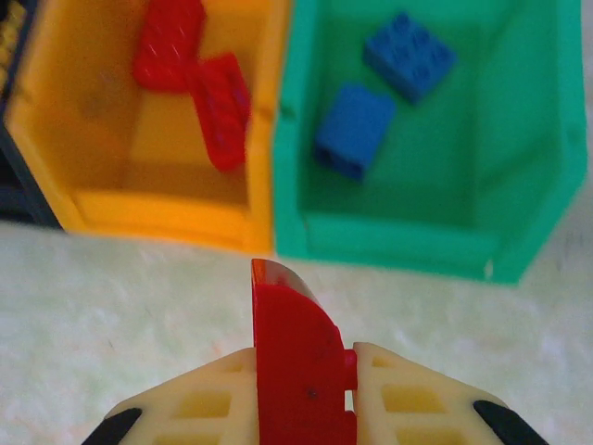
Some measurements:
Report the depth value at the red lego at pixel column 294, row 339. Round it.
The camera is 7cm from the red lego at pixel column 294, row 339.

depth of the orange bin at pixel column 152, row 217
Round it.
Its depth is about 19cm.

Judging from the image, how far is the orange bin at pixel column 152, row 217 from the red lego at pixel column 294, row 339? Round it.
I'd say 15cm.

What's the depth of the surface at column 531, row 115 in this frame? Round it.
Somewhere near 16cm.

Please report the distance between the lens and the surface at column 510, row 95. Round it.
I'd estimate 18cm.

